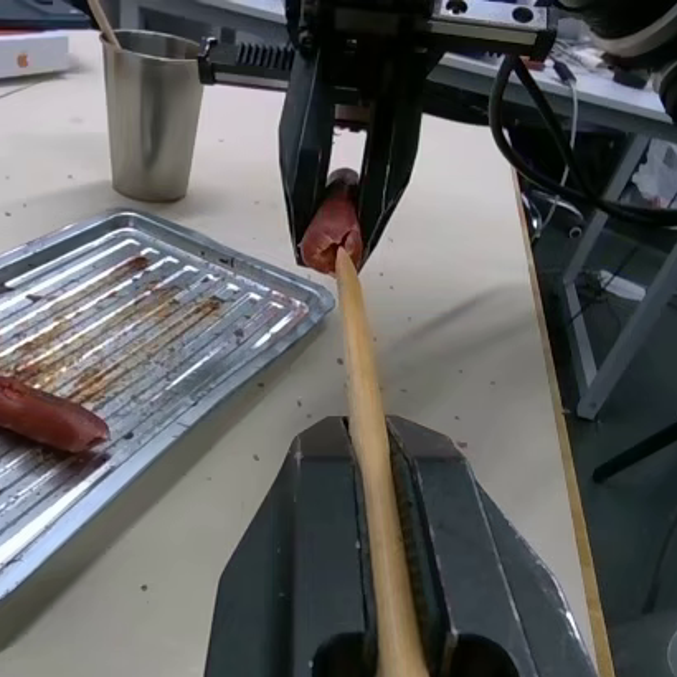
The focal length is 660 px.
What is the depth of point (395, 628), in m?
0.066
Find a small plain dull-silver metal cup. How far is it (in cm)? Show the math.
Pixel: (156, 118)
Edge pixels: (108, 115), (199, 108)
Span in pixels = sqrt((199 - 108)^2 + (115 - 108)^2) = 91 px
Physical span: about 5.4 cm
Depth = focal length * physical span / span in pixels = 660 * 5.4 / 91 = 39.2 cm
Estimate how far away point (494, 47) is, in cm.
20.7
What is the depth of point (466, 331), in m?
0.342
